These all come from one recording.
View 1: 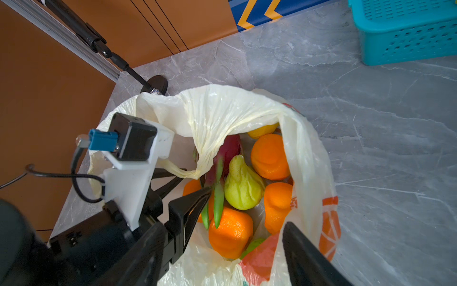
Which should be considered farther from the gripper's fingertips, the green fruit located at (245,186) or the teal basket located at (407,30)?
teal basket
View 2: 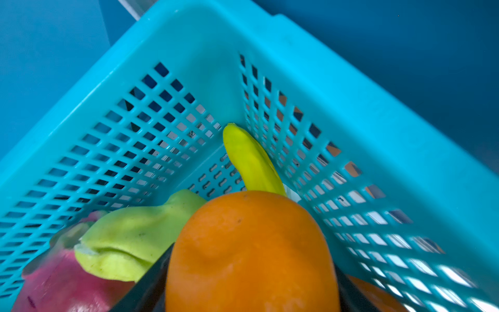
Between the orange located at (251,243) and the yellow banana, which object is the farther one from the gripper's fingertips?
yellow banana
